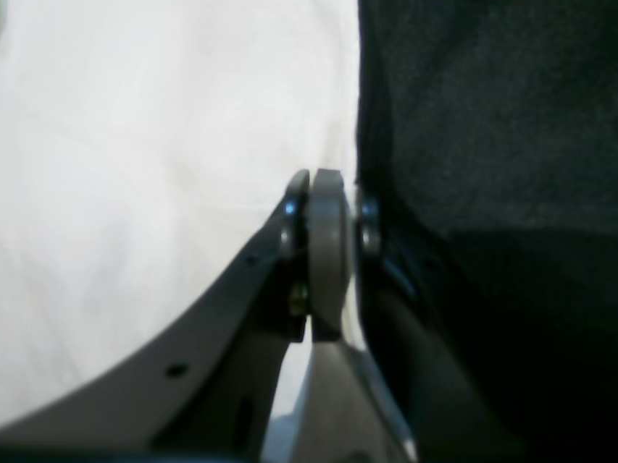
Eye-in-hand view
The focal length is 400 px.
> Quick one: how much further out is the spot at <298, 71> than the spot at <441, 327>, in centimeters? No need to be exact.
Something like 6 cm.
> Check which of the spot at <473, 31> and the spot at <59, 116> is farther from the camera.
The farther one is the spot at <59, 116>.
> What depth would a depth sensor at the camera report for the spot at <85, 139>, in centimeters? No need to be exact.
Around 16 cm.
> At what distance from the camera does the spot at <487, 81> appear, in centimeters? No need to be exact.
The spot at <487, 81> sits about 10 cm away.
